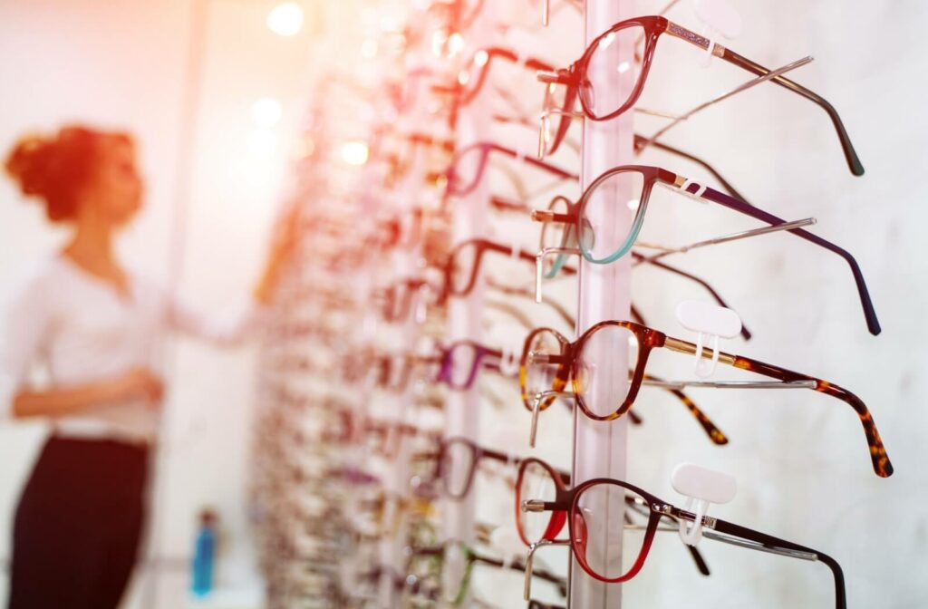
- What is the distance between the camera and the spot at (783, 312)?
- 0.567 m.
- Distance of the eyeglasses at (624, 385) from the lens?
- 0.514 m.
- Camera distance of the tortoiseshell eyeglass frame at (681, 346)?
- 0.468 m.
